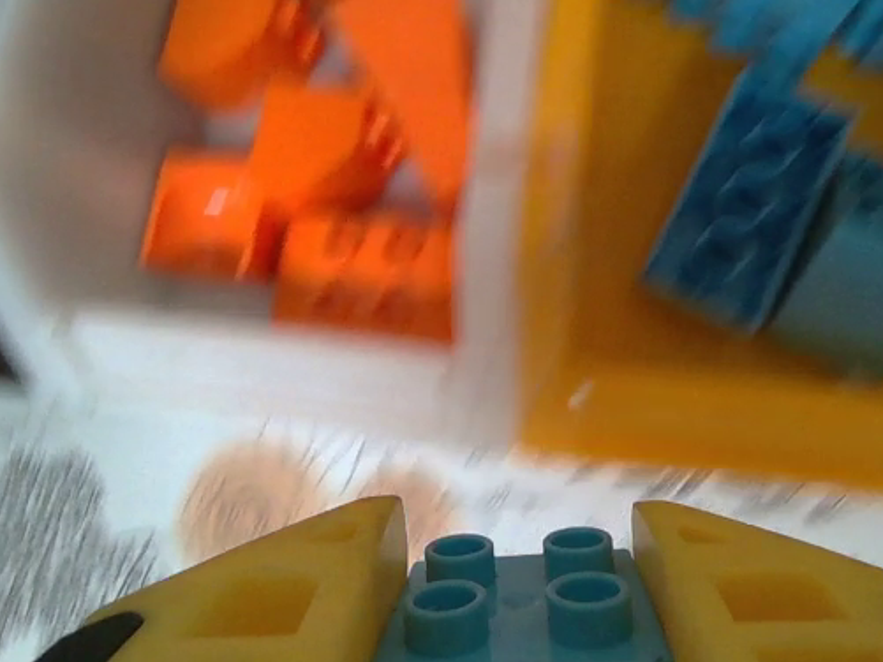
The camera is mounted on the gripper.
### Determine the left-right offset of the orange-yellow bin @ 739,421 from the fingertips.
0.047 metres right.

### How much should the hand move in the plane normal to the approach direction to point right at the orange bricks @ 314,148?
0.052 metres left; 0.025 metres up.

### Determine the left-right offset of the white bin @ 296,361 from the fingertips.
0.050 metres left.

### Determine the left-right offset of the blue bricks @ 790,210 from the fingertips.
0.068 metres right.

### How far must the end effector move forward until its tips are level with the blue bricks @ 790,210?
About 0.090 metres.

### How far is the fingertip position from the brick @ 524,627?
About 0.020 metres.

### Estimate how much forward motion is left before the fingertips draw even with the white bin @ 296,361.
About 0.064 metres.

